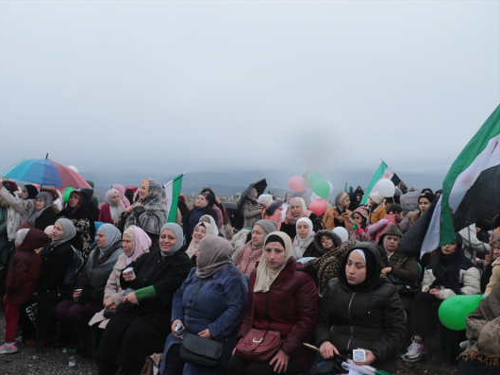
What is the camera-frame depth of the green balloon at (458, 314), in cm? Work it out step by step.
Opposite edges: (439, 306), (478, 306)
Real size parallel to the image plane ~ 30.7 cm
Size in pixels = 478 - 439 = 39 px
Focal length ~ 460 px
Depth = focal length * real size / size in pixels = 460 * 30.7 / 39 = 362.1 cm
